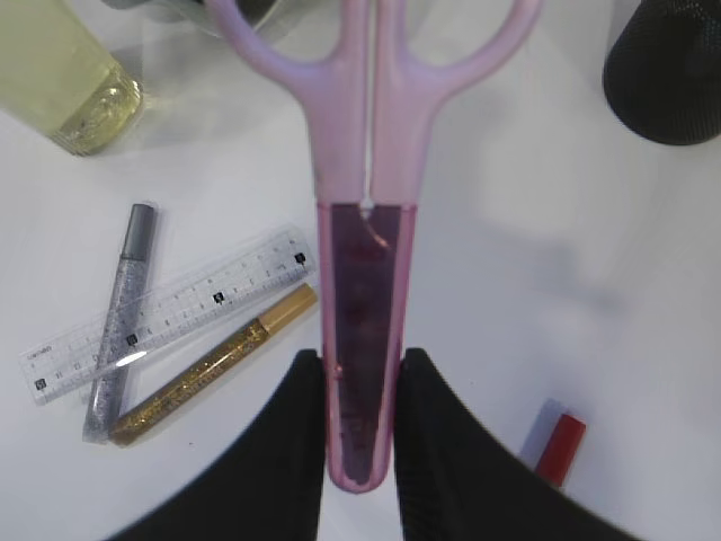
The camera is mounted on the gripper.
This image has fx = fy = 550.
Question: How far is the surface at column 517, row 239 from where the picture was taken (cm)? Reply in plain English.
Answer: Along the camera's viewing axis, the surface at column 517, row 239 is 31.2 centimetres out.

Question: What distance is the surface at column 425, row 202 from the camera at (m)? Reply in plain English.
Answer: The distance between the lens and the surface at column 425, row 202 is 0.321 metres.

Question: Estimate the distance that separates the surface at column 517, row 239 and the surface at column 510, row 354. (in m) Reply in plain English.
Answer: As the crow flies, the surface at column 517, row 239 to the surface at column 510, row 354 is 0.064 metres.

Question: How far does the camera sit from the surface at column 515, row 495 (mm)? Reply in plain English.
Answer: The surface at column 515, row 495 lies at roughly 68 millimetres from the camera.

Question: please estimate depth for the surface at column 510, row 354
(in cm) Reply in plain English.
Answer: Along the camera's viewing axis, the surface at column 510, row 354 is 29.7 centimetres out.

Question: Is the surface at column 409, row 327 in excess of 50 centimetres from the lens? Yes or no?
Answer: no

